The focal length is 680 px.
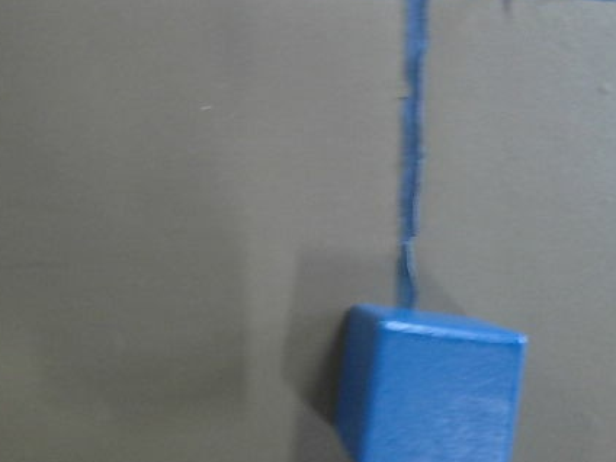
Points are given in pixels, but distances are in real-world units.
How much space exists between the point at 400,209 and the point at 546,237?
0.203 ft

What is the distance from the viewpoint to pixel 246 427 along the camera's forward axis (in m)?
0.259

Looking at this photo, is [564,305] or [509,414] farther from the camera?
[564,305]

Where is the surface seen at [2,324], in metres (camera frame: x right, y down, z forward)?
(-0.113, 0.035, 0.248)

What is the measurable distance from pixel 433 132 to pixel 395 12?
5.0 centimetres

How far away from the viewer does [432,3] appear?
270 mm

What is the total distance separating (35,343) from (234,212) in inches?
3.47

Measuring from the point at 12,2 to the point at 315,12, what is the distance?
0.113 meters

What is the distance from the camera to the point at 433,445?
0.706 feet

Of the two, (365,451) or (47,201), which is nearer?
(365,451)

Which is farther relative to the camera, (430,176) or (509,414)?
(430,176)

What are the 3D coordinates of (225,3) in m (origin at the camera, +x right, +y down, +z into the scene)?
(-0.031, -0.087, 0.259)

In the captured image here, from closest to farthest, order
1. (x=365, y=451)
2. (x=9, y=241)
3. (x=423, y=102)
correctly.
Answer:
(x=365, y=451) < (x=9, y=241) < (x=423, y=102)

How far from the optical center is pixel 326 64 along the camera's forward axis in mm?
264

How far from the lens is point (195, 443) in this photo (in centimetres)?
25.6

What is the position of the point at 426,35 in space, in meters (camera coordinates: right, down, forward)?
(0.047, -0.077, 0.269)

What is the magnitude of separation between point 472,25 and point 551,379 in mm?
147

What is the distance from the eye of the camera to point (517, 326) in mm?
273

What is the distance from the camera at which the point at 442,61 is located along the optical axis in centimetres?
27.0

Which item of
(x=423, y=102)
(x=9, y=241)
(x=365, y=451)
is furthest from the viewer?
(x=423, y=102)

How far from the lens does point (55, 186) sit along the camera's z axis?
0.823ft

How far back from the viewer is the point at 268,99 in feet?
0.857

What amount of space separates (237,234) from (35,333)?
83 millimetres
